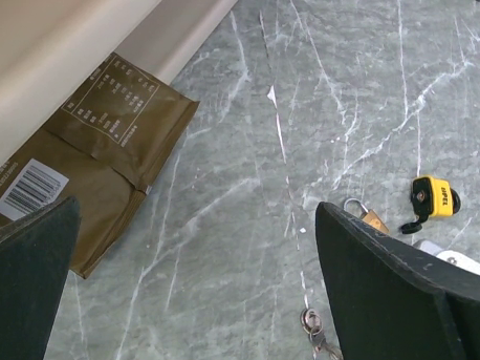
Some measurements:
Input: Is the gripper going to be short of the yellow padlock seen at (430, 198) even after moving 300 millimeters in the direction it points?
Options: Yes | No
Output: No
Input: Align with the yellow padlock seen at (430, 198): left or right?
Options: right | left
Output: right
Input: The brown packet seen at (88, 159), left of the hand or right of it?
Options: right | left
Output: left
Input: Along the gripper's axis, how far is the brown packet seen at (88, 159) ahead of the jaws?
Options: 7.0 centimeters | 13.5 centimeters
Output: 13.5 centimeters
